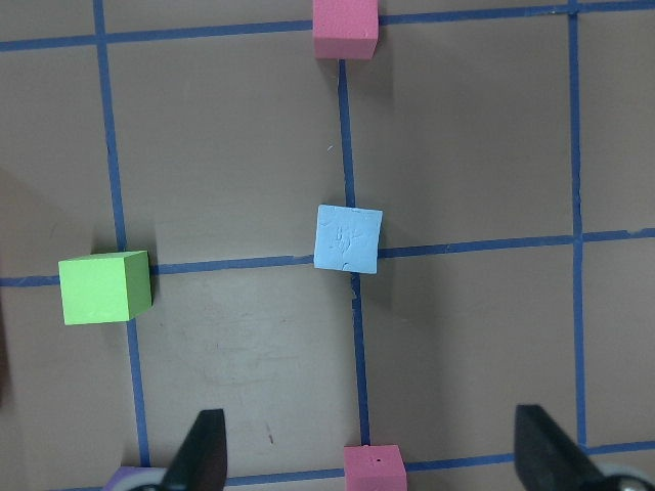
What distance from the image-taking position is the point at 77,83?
1.588ft

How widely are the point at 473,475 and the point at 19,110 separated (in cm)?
62.0

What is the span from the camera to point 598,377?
52.1 cm

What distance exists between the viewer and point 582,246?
0.510 m

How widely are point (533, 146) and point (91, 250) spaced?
0.478 meters

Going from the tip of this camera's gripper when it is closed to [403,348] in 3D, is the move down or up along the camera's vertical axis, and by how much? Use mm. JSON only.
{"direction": "down", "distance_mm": 52}

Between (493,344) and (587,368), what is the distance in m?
0.109

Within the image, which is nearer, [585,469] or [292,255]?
[585,469]

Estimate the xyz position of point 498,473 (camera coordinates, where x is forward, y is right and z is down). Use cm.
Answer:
(52.7, 18.8, 25.1)

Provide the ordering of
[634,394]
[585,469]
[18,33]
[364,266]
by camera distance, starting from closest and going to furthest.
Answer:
[585,469]
[364,266]
[18,33]
[634,394]

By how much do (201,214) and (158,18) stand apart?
0.202 m

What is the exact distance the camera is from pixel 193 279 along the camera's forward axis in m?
0.503

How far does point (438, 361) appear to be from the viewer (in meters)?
0.516

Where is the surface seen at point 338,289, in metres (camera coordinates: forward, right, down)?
(0.508, 0.009, 0.046)

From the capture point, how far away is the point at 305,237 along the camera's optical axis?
0.503 metres

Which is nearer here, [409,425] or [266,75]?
[266,75]

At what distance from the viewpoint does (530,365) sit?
0.519 meters

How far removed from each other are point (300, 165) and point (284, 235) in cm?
7.6

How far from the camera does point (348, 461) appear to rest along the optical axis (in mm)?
495

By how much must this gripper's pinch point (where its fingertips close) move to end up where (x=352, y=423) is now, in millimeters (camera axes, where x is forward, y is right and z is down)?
(359, 12, 136)

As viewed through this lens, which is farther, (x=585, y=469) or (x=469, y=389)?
(x=469, y=389)

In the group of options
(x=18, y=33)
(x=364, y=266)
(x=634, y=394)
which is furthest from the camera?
(x=634, y=394)

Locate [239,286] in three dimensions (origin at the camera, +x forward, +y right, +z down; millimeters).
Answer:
(505, -96, 42)

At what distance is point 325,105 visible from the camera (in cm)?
49.3

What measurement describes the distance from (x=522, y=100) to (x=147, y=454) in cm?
55.2

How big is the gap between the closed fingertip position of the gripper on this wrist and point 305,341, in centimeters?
35.6

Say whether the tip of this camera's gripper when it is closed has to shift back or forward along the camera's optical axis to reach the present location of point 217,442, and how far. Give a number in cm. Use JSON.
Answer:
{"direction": "back", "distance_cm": 2.5}
